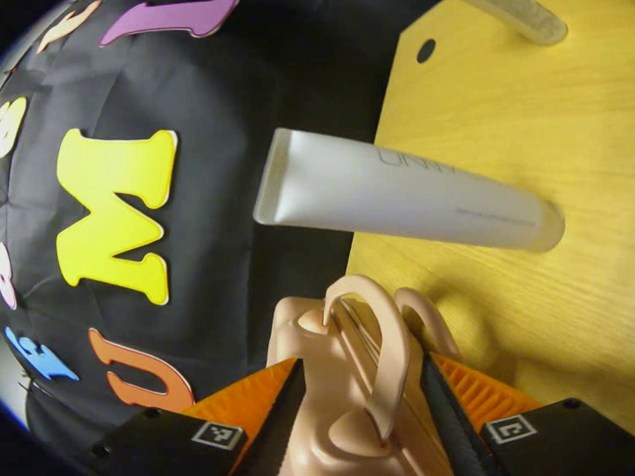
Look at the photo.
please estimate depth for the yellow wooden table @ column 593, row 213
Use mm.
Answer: The camera is 101 mm from the yellow wooden table @ column 593, row 213.
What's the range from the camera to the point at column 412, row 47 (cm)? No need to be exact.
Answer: It's roughly 36 cm from the lens.
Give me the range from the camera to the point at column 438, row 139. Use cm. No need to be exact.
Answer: It's roughly 28 cm from the lens.
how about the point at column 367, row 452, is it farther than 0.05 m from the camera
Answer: yes
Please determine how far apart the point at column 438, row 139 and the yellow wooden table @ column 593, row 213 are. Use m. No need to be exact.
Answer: Looks like 0.21 m.
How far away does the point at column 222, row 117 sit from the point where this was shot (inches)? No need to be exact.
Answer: Its depth is about 16 in.
